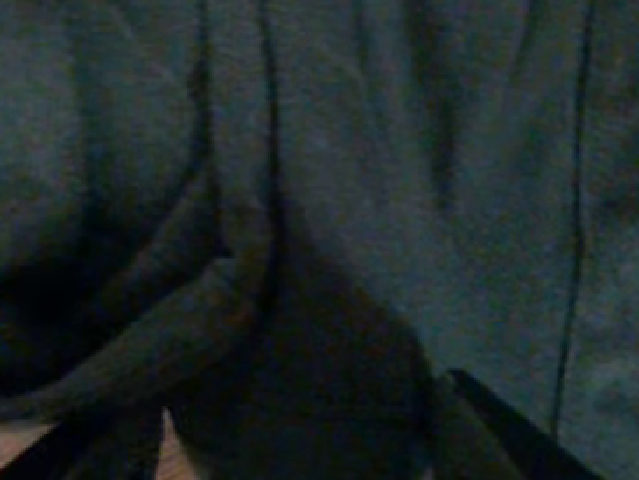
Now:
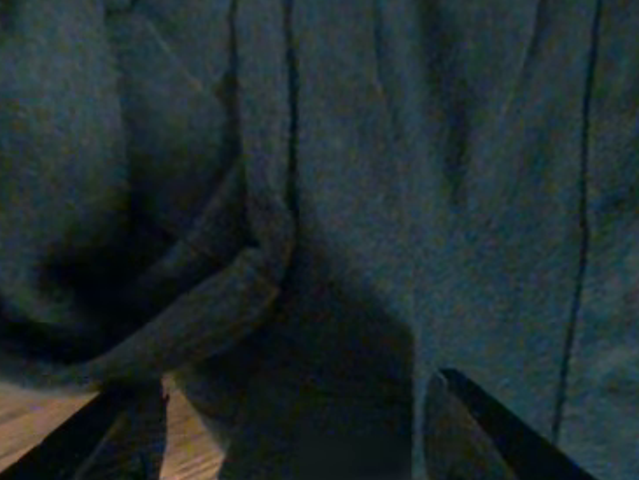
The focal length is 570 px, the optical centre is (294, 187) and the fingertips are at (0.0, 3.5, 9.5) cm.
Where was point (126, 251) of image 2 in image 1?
[80, 263]
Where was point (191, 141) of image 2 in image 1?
[157, 137]
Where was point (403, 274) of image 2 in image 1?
[394, 285]
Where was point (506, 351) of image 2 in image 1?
[500, 366]
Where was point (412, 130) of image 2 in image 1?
[398, 128]
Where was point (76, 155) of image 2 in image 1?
[23, 151]
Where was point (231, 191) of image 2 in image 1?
[202, 194]
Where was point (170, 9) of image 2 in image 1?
out of view
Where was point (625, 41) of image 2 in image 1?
[619, 36]
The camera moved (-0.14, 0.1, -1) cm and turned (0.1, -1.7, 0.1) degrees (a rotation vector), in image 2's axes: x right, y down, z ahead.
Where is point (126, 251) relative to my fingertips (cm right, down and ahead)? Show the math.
Same point in image 1: (80, 263)
Lens distortion: small
With the camera's turn undone = (80, 263) rotated by (-0.1, 1.7, -0.1) degrees = (99, 264)
Parallax in x = 99 - 126 = -27 px
Pixels from centre = 99 - 294 = -195 px
Depth = (focal length * move right - pixels from centre * move ahead) / parallax = (570 * (-0.14) - (-195) * (-1)) / (-27) = (-79.8 - 195) / (-27) = -274.8 / (-27) = 10.2 cm
Right of the camera = (x - centre x) * depth / focal length = (126 - 294) * 10.2 / 570 = -3.0 cm
Down from the camera = (y - centre y) * depth / focal length = (251 - 187) * 10.2 / 570 = 1.1 cm
From the fingertips = (right, down, depth) - fingertips = (-3.0, 1.1, 10.2) - (0.0, 3.5, 9.5) = (-3.0, -2.4, 0.7) cm
Between the fingers? no
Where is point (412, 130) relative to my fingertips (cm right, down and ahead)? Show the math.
Same point in image 1: (398, 128)
Lens distortion: small
With the camera's turn undone = (398, 128) rotated by (-0.1, 1.7, -0.1) degrees = (415, 128)
Parallax in x = 415 - 412 = 3 px, too small to triangulate
Estimated depth: about 11.7 cm
Right of the camera = (x - centre x) * depth / focal length = (412 - 294) * 11.7 / 570 = 2.4 cm
Down from the camera = (y - centre y) * depth / focal length = (130 - 187) * 11.7 / 570 = -1.2 cm
From the fingertips = (right, down, depth) - fingertips = (2.4, -1.2, 11.7) - (0.0, 3.5, 9.5) = (2.4, -4.7, 2.2) cm
Between the fingers? no
